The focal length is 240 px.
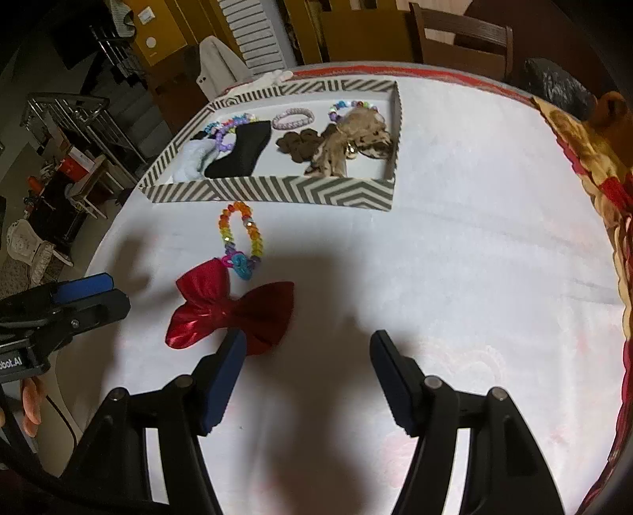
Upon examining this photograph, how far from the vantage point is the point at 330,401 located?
5.71 inches

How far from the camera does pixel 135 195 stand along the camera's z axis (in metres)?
0.34

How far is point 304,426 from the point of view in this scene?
141 millimetres

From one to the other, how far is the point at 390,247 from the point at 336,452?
0.516 ft

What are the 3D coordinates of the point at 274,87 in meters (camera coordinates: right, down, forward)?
(-0.051, -0.297, 0.308)

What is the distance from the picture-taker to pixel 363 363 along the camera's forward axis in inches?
5.97

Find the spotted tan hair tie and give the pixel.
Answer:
(347, 143)

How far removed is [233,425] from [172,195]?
0.27 m

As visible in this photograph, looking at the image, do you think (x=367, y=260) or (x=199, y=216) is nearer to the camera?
(x=367, y=260)

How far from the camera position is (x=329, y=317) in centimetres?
17.1

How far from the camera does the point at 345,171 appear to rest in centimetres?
20.5

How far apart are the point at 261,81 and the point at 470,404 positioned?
0.61m

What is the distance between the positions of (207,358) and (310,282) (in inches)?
4.31

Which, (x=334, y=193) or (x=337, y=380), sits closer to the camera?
(x=337, y=380)

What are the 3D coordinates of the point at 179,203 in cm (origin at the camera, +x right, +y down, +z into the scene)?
(-16.6, -8.8, 27.9)

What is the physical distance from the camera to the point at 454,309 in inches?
5.92

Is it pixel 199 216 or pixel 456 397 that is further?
pixel 199 216

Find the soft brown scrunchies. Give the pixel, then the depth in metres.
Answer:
[300, 144], 0.237 metres

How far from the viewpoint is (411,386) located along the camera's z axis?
72 mm
